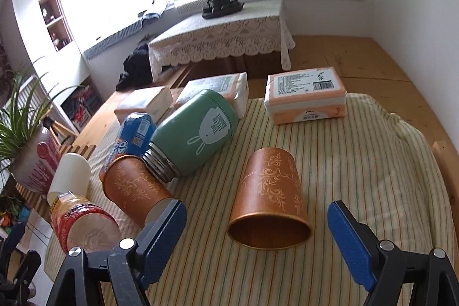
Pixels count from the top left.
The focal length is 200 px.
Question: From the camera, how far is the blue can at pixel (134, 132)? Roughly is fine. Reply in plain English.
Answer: Looks like 0.26 m.

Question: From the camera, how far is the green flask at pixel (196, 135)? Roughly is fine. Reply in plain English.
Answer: Looks like 0.23 m.

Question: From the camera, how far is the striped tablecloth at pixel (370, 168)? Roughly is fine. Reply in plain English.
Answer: Looks like 0.22 m.

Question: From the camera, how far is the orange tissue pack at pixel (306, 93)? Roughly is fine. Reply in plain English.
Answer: Looks like 0.27 m.

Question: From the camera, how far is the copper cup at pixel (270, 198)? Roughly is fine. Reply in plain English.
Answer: Looks like 0.15 m.

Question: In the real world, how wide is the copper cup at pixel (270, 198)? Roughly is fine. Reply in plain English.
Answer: I'd say 0.06 m.

